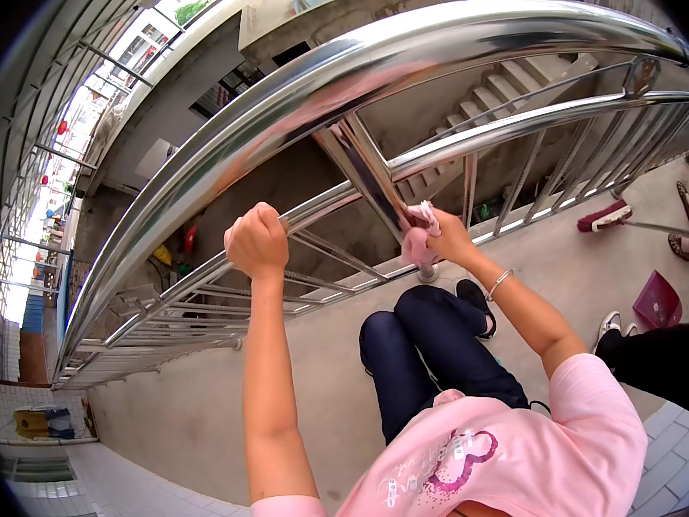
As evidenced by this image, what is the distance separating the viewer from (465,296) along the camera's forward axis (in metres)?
0.891

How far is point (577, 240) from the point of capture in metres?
0.729

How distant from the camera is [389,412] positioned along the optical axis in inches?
21.17

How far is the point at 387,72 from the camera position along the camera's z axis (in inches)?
6.35

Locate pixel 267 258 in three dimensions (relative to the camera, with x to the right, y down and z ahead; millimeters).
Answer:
(-101, -1, 337)

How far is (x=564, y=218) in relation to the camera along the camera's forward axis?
819mm

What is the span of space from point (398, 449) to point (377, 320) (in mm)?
358

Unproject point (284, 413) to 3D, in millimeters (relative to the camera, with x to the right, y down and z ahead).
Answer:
(-74, 185, 274)

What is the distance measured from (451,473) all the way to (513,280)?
29.3cm

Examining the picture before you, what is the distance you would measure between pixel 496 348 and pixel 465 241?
0.637 metres

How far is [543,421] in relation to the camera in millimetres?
177

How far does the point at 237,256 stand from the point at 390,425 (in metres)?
0.506

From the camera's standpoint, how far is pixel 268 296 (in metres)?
0.330

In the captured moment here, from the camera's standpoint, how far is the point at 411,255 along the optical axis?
488 mm

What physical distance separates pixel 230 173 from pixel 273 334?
0.647 feet

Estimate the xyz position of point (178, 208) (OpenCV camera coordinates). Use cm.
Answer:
(-16.0, -5.0, 21.7)

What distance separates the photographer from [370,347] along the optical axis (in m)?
0.602

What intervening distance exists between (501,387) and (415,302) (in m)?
0.282
